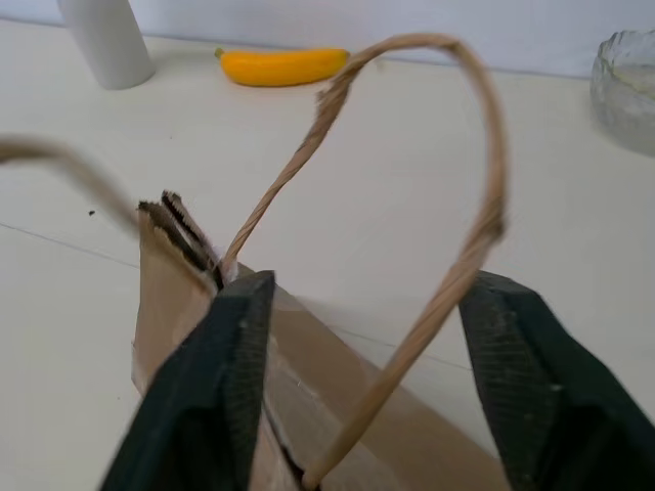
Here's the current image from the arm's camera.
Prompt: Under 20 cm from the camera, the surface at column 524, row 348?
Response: yep

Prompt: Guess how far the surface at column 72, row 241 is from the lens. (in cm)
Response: 34.3 cm, roughly.

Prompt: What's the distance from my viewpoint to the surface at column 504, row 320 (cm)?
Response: Roughly 7.5 cm from the viewpoint.

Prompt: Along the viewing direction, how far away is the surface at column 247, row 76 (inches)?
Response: The depth is 19.8 in.

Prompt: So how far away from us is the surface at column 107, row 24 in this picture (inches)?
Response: 19.1 in.

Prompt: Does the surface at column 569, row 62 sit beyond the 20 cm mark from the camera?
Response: yep

